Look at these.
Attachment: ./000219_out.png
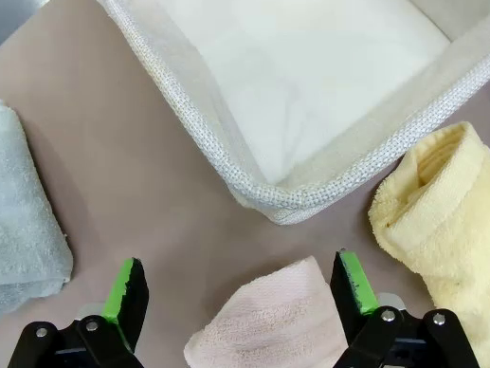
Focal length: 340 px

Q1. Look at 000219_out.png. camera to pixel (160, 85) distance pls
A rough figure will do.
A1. 121 millimetres

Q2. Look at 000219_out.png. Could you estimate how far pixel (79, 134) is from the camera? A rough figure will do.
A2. 264 millimetres

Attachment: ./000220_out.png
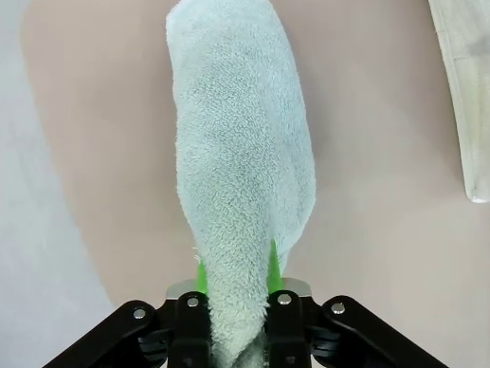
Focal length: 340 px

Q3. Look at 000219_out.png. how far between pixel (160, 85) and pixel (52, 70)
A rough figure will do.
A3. 222 millimetres

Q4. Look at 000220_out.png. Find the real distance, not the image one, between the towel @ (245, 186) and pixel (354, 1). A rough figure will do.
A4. 203 millimetres

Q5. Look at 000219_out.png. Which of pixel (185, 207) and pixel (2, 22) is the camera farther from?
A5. pixel (2, 22)

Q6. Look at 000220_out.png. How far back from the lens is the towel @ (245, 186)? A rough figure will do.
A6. 140 millimetres

